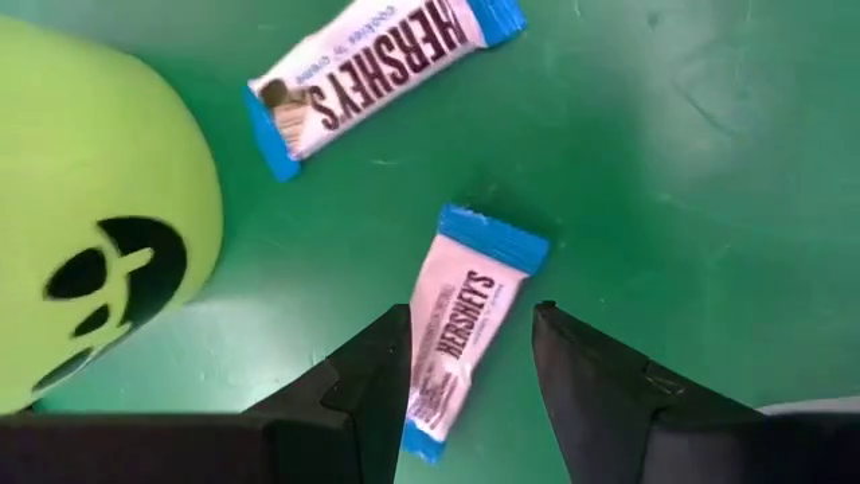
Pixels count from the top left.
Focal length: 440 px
- Give the blue-and-white bar's location relative to the fingertip point as (x, y, z) in mm; axes follow the camera with x right, y down, z forward.
= [5, -10, 23]
